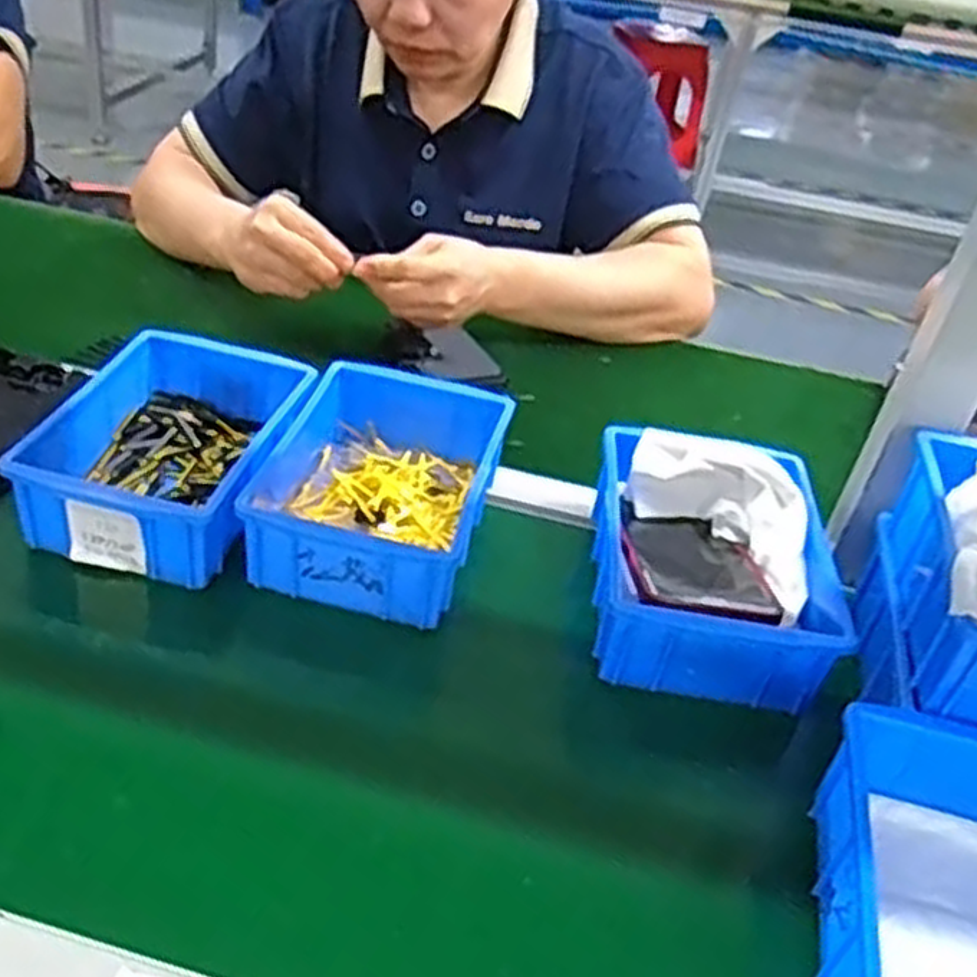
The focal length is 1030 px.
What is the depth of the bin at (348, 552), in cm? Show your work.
Opposite edges: (399, 370), (330, 607)
True span ~ 16.1 cm
Span in the image = sqrt((399 - 330)**2 + (607 - 370)**2) = 247 px
Depth = focal length * true span / span in the image = 1030 * 16.1 / 247 = 67.1 cm
